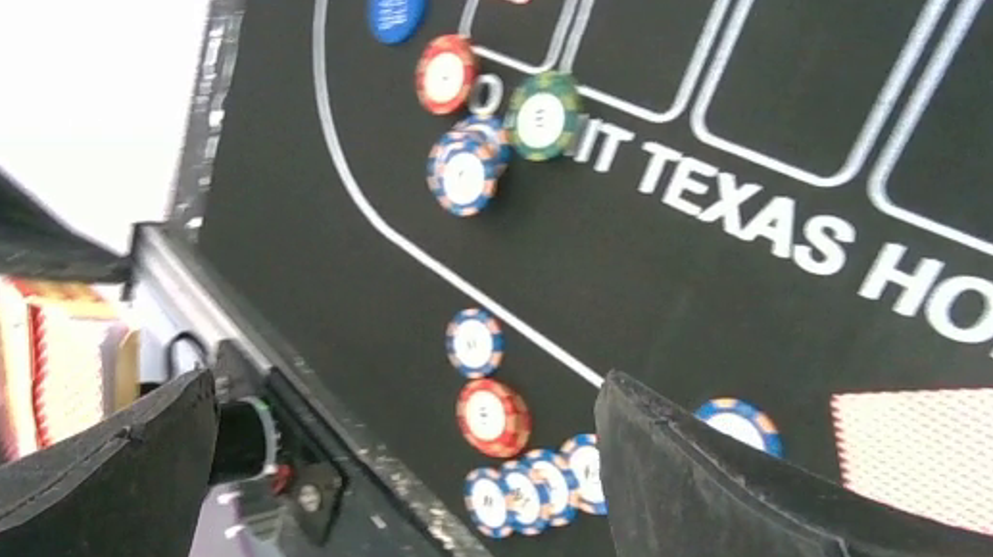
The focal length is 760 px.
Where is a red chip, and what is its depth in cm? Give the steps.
Location: (450, 64)
Endpoints: (447, 35), (447, 112)
Size in the image = 112 - 35 = 77 px
True size: about 4.4 cm
Distance from the camera = focal length * true size / size in the image = 760 * 4.4 / 77 = 43.4 cm
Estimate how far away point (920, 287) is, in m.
0.27
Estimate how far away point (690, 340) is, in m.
0.34
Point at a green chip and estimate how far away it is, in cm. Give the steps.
Location: (544, 112)
Endpoints: (544, 73), (544, 160)
Size in the image = 160 - 73 = 87 px
True size: about 4.3 cm
Distance from the camera = focal length * true size / size in the image = 760 * 4.3 / 87 = 37.6 cm
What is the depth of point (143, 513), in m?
0.11
